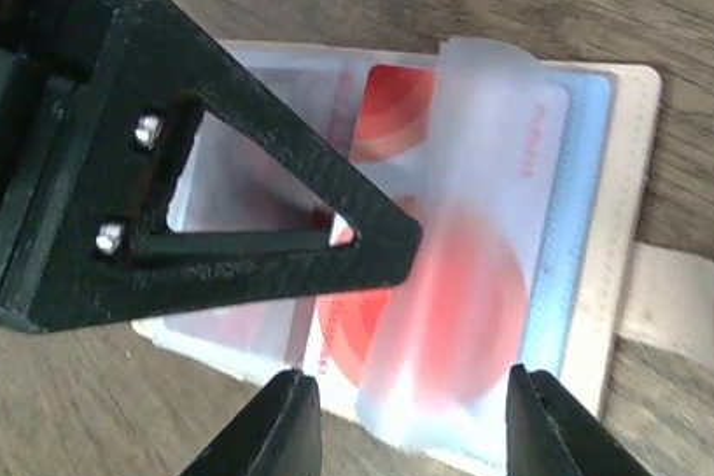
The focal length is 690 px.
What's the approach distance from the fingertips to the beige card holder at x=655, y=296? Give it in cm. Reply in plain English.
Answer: 5.6 cm in the pointing direction.
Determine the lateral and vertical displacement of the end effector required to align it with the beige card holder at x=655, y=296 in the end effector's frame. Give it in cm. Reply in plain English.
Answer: Shift 5.5 cm right and 2.1 cm down.
